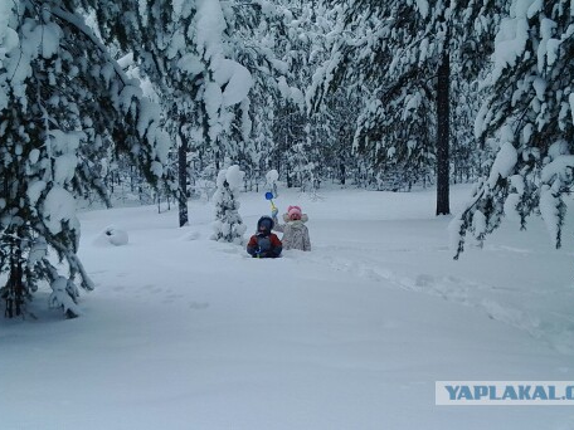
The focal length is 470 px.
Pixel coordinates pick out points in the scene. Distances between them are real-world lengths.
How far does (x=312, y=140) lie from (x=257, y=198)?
19.2 feet

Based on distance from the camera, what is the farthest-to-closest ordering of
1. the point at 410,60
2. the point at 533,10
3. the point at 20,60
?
the point at 410,60
the point at 533,10
the point at 20,60

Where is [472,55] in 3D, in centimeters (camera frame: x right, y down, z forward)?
(485, -417, 1247)

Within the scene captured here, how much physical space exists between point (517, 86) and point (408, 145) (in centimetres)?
905

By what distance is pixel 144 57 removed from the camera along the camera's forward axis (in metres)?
4.45

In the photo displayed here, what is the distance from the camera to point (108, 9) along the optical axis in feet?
14.6

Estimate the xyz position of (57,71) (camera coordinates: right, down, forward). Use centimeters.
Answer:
(-205, -129, 409)

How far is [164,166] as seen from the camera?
15.4 ft

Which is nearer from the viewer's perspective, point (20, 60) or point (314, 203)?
point (20, 60)

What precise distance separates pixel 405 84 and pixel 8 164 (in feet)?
38.9

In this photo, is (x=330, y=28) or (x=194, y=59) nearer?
(x=194, y=59)

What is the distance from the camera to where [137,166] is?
15.6 feet

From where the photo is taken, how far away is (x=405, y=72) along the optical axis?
531 inches

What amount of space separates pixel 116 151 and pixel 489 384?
13.4 ft

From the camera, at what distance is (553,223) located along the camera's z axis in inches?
165

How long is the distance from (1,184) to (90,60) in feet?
4.80

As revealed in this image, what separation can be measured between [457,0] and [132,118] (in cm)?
417

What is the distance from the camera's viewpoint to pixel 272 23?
47.5ft

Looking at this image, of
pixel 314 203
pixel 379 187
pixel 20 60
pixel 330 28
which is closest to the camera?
pixel 20 60

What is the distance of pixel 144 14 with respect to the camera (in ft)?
12.9

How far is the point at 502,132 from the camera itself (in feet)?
15.3

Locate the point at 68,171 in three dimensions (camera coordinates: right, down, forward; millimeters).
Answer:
(-1768, -352, 3705)

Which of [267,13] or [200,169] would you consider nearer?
[267,13]
